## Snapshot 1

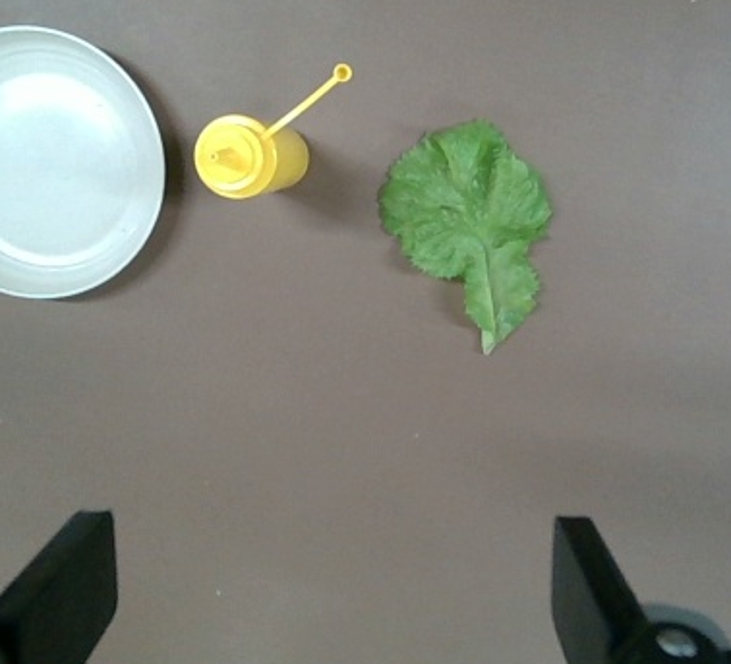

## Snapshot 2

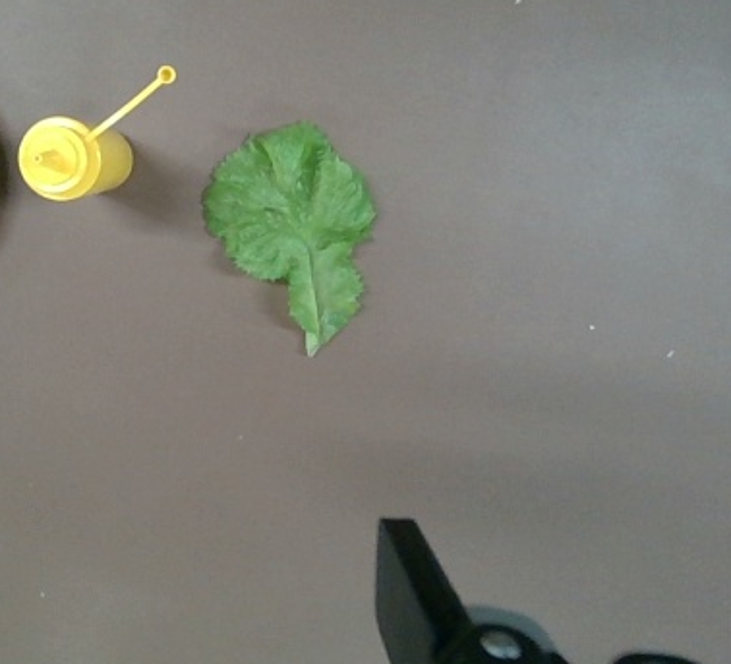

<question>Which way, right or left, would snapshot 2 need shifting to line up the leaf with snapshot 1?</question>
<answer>Right</answer>
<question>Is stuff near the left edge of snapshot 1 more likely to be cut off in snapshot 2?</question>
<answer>Yes</answer>
